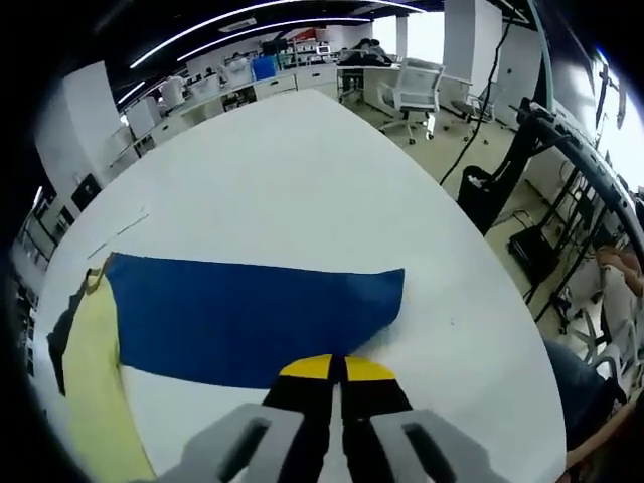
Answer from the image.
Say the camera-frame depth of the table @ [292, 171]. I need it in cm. About 28.5 cm
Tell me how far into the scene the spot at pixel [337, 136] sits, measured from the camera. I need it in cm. About 34.4 cm
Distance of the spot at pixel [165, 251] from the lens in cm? About 22.4 cm
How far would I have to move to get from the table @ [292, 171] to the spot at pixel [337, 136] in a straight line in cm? About 13.3 cm
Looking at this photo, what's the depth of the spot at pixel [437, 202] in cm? About 22.6 cm
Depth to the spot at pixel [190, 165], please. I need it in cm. About 36.9 cm
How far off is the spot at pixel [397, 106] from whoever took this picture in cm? About 147.6 cm
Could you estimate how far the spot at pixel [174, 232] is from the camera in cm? About 24.3 cm
